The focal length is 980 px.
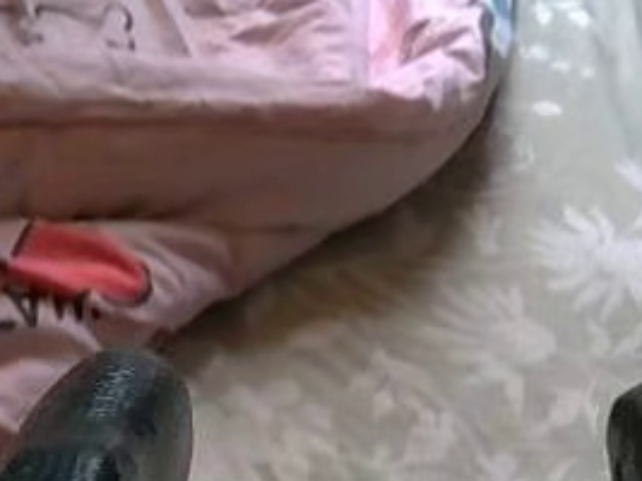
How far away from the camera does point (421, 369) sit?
0.504 meters

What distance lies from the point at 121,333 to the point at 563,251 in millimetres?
293

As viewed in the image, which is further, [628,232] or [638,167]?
[638,167]

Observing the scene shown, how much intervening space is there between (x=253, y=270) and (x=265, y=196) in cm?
3.9

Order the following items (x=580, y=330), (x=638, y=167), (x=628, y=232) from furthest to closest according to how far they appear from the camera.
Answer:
(x=638, y=167), (x=628, y=232), (x=580, y=330)

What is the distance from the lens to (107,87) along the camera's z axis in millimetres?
473

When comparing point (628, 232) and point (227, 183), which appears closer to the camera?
point (227, 183)

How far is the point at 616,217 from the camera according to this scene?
631 millimetres

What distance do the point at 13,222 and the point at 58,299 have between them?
56 millimetres

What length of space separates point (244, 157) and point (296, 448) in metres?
0.149

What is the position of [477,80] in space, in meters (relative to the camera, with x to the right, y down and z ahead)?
(0.095, -0.095, 0.600)

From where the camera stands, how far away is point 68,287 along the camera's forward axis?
0.425 metres

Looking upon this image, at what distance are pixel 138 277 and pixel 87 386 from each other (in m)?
0.360

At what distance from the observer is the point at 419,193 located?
0.617 metres

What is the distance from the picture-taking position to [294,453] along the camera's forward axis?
447 mm

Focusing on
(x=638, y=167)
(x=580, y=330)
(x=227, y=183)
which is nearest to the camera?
(x=227, y=183)

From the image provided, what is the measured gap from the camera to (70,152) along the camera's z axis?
467 millimetres

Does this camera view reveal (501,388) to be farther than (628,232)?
No

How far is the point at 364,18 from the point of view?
66.8cm

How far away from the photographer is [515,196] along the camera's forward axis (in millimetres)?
632

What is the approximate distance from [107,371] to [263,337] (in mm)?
403

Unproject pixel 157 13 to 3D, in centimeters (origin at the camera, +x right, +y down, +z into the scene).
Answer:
(-10.9, -14.9, 66.7)

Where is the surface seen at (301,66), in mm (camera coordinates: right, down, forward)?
(-12, -106, 620)
